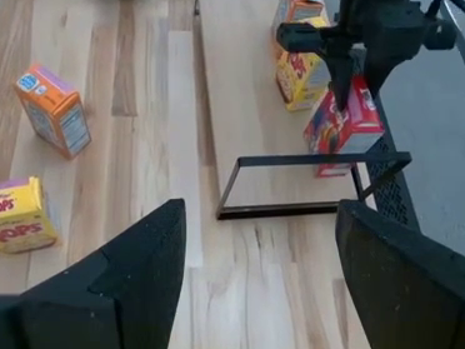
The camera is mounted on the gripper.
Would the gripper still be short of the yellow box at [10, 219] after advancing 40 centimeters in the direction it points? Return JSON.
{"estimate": false}
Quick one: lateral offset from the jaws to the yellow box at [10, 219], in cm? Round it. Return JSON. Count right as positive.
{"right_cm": -23}
